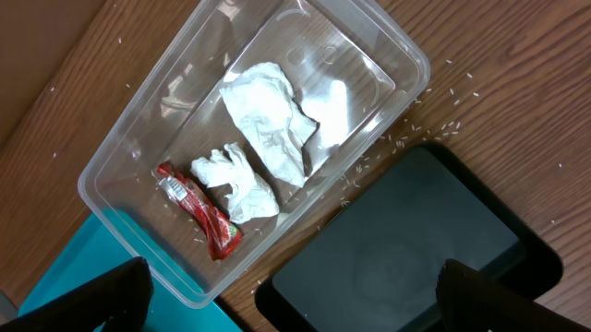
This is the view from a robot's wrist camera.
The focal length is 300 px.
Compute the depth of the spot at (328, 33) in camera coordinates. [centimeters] I'd estimate 32.7 cm.
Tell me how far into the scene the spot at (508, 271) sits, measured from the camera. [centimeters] Somewhere near 31.6 cm.
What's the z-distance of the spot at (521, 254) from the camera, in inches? Roughly 12.3 in.
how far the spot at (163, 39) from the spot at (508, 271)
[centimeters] My estimate is 47.9 cm.
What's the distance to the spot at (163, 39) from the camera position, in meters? Looks like 0.371 m.
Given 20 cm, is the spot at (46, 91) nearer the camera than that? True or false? False
